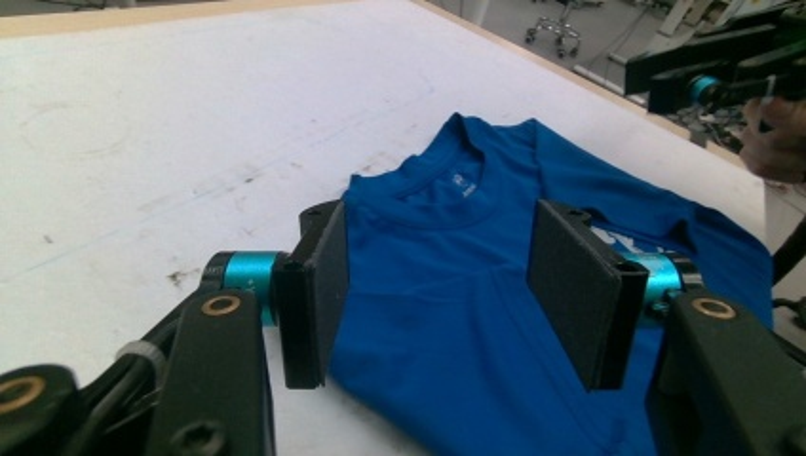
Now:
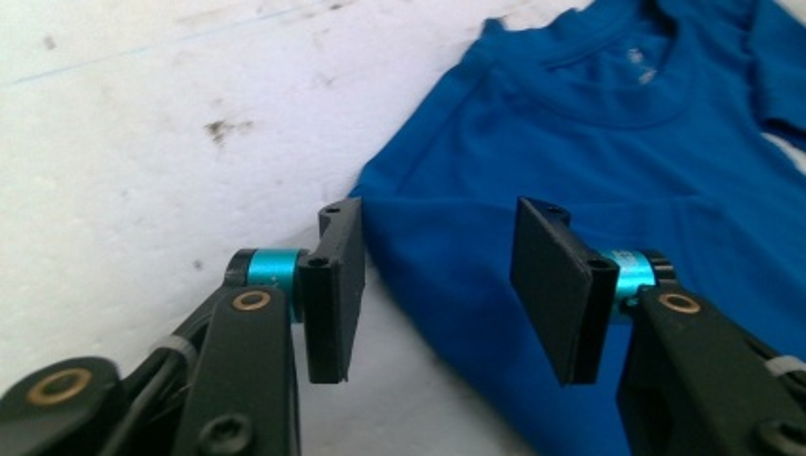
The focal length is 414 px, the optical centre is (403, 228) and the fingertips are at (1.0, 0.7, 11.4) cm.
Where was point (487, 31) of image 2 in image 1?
[352, 183]
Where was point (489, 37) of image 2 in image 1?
[354, 186]
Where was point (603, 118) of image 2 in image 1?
[440, 224]
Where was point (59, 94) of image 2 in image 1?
[60, 272]
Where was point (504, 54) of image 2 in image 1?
[365, 195]
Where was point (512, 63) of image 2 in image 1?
[371, 200]
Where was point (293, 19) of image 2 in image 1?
[220, 194]
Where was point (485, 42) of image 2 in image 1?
[352, 190]
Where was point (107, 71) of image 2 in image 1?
[92, 251]
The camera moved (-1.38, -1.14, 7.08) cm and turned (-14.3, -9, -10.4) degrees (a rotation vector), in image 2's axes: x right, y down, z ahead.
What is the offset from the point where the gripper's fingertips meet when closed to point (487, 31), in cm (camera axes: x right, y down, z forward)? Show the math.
In image 1: (352, 183)
Lens distortion: small
Without the rotation = (352, 183) rotated by (14.3, 9, 10.4) degrees = (435, 71)
Parallax in x = 435 - 487 = -52 px
Pixels from centre = 435 - 403 = 32 px
Depth = (focal length · move right - pixels from centre · move ahead) / parallax = (414 · (-1.38) - 32 · 7.08) / (-52) = (-571.32 - 226.56) / (-52) = -797.88 / (-52) = 15.3 cm
Right of the camera = (x - centre x) · depth / focal length = (487 - 403) · 15.3 / 414 = 3.1 cm
Down from the camera = (y - centre y) · depth / focal length = (31 - 228) · 15.3 / 414 = -7.3 cm
From the fingertips = (right, down, depth) - fingertips = (3.1, -7.3, 15.3) - (1.0, 0.7, 11.4) = (2.1, -8.0, 3.9) cm
Between the fingers? no
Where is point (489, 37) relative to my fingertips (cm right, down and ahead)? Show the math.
In image 1: (354, 186)
Lens distortion: small
Without the rotation = (354, 186) rotated by (14.3, 9, 10.4) degrees = (437, 75)
Parallax in x = 437 - 489 = -52 px
Pixels from centre = 437 - 403 = 34 px
Depth = (focal length · move right - pixels from centre · move ahead) / parallax = (414 · (-1.38) - 34 · 7.08) / (-52) = (-571.32 - 240.72) / (-52) = -812.04 / (-52) = 15.6 cm
Right of the camera = (x - centre x) · depth / focal length = (489 - 403) · 15.6 / 414 = 3.2 cm
Down from the camera = (y - centre y) · depth / focal length = (37 - 228) · 15.6 / 414 = -7.2 cm
From the fingertips = (right, down, depth) - fingertips = (3.2, -7.2, 15.6) - (1.0, 0.7, 11.4) = (2.2, -7.9, 4.2) cm
Between the fingers? no
